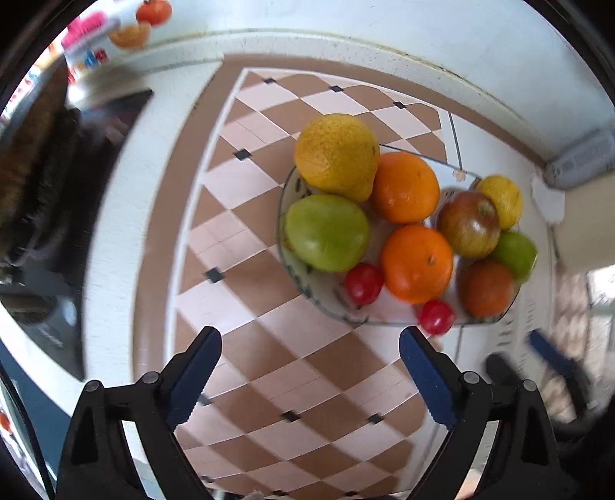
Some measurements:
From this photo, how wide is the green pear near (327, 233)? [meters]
0.061 meters

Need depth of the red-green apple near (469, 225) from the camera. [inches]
6.3 inches

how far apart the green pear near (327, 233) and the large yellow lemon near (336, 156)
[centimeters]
5.0 centimeters

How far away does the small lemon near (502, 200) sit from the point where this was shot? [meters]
0.164 meters

